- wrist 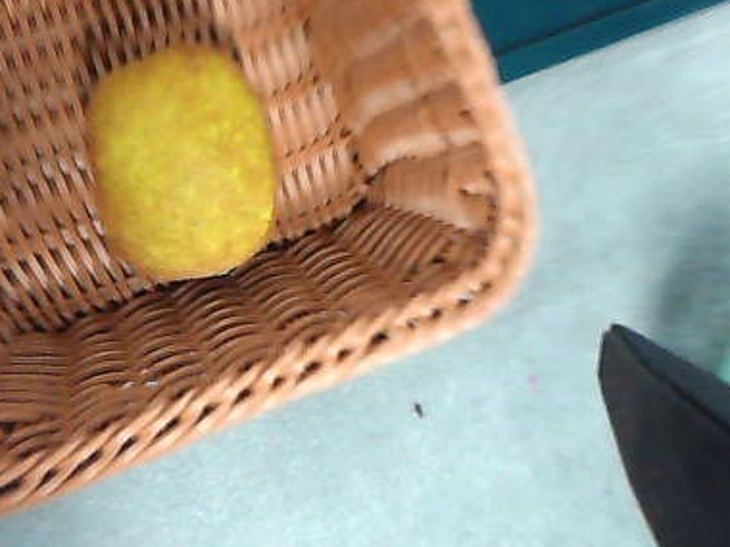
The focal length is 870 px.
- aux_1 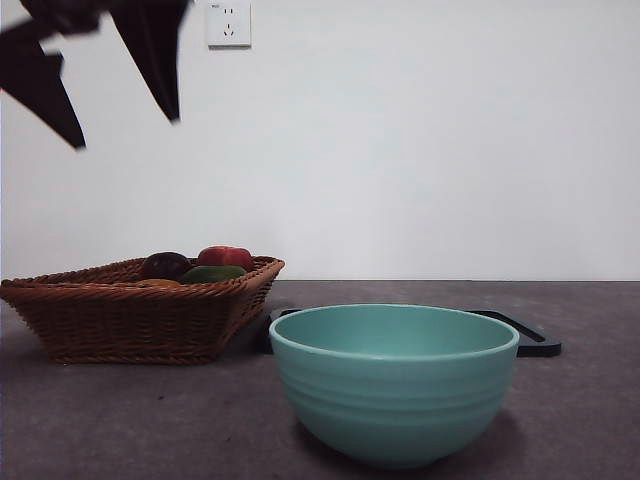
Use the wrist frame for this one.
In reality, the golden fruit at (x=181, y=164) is 5.3 centimetres wide.
